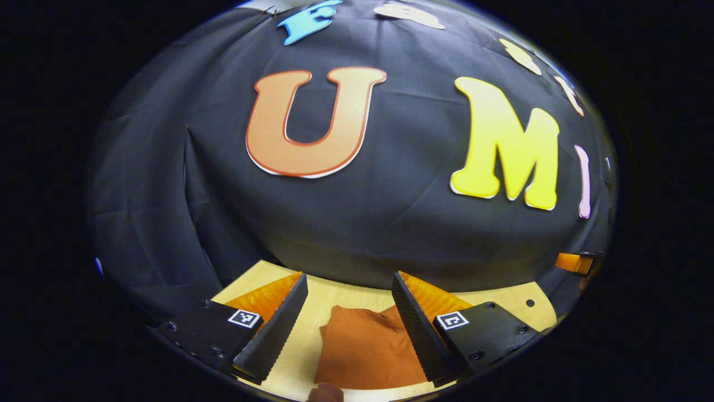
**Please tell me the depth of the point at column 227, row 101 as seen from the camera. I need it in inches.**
11.4 inches

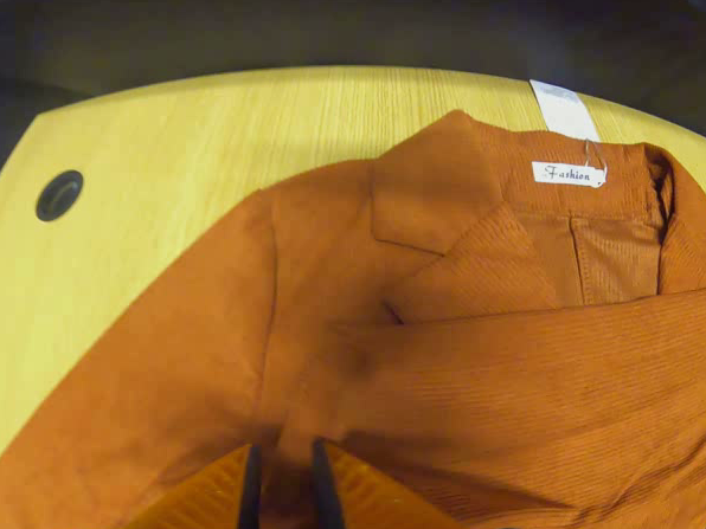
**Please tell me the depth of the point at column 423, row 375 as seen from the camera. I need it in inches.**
6.6 inches

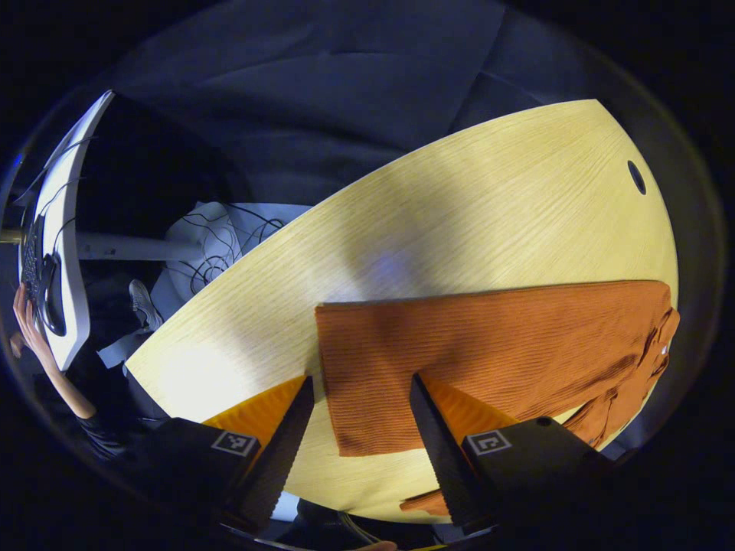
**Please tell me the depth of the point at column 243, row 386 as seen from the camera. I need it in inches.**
5.0 inches

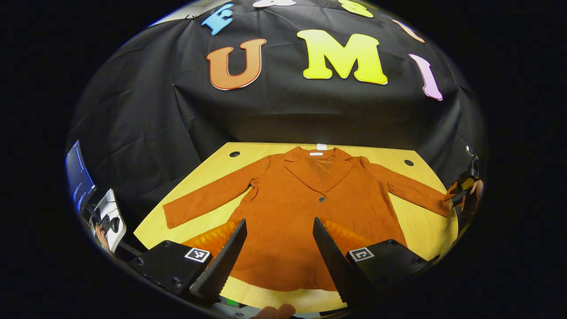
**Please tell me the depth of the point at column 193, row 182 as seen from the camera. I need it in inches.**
18.6 inches

